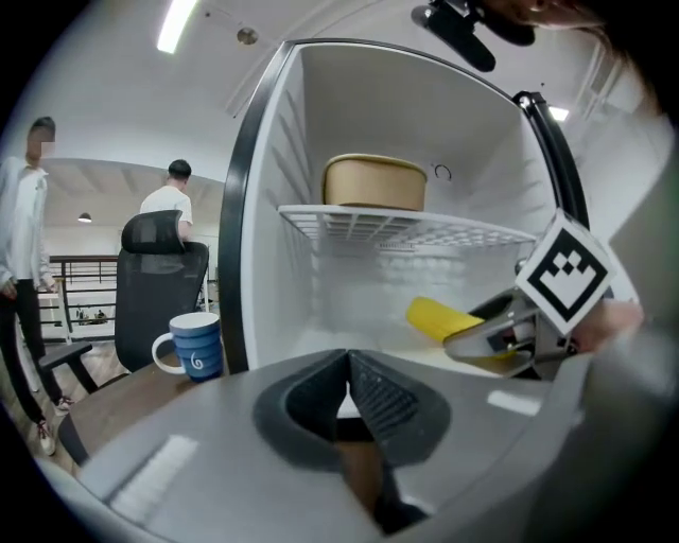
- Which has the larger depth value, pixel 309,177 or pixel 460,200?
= pixel 460,200
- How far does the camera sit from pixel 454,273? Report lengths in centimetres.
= 32.2
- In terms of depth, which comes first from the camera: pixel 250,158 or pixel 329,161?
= pixel 250,158
